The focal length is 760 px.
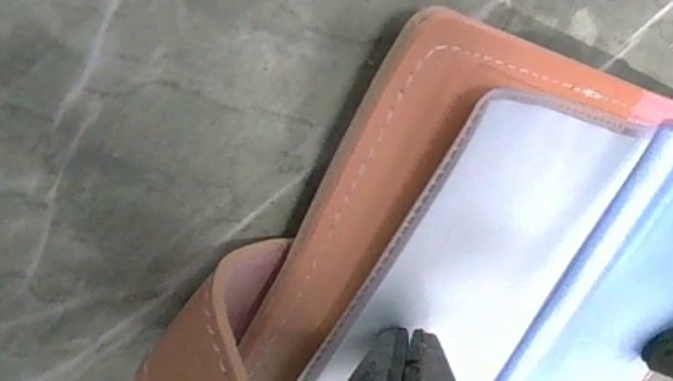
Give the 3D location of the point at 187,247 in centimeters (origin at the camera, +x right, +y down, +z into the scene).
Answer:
(-2.1, 0.9, 11.5)

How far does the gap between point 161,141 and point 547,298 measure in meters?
0.101

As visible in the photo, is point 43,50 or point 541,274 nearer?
point 43,50

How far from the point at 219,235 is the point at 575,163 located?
0.225ft

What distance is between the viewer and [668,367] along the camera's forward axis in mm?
205

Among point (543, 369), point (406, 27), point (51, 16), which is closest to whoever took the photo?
point (51, 16)

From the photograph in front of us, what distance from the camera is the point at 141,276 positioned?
11.4 cm

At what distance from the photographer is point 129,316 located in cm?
11.7

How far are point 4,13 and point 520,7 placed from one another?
0.237ft

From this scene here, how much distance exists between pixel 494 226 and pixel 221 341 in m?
0.058

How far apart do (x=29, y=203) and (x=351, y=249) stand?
0.049 m

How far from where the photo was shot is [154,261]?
11.3cm

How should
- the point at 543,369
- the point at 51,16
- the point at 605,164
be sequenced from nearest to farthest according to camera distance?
the point at 51,16 < the point at 605,164 < the point at 543,369

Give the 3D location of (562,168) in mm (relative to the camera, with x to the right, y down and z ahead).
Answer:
(43, -4, 140)

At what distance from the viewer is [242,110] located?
106 millimetres

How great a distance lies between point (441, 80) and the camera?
113mm

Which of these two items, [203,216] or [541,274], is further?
[541,274]

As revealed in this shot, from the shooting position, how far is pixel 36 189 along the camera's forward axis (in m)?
0.098

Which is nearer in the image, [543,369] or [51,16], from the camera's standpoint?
[51,16]

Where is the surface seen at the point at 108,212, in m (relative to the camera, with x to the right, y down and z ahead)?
(-0.030, 0.003, 0.105)

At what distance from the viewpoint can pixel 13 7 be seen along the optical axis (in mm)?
86

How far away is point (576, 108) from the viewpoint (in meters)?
0.132
